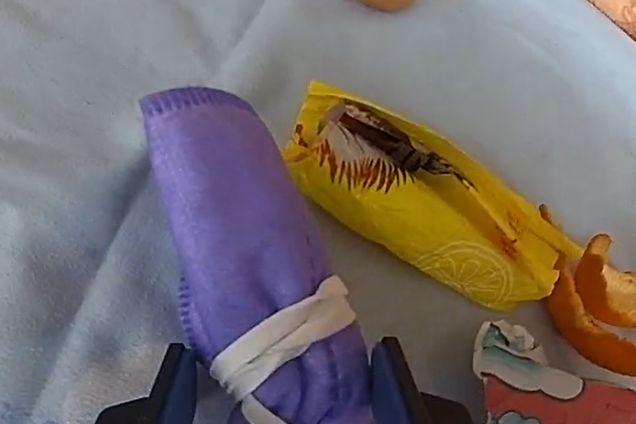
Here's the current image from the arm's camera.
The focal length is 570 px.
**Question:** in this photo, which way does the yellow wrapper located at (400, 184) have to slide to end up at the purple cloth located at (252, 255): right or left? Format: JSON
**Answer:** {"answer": "left"}

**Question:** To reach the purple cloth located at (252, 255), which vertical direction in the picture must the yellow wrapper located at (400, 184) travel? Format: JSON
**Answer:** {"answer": "down"}

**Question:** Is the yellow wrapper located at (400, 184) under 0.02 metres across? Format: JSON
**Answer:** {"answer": false}

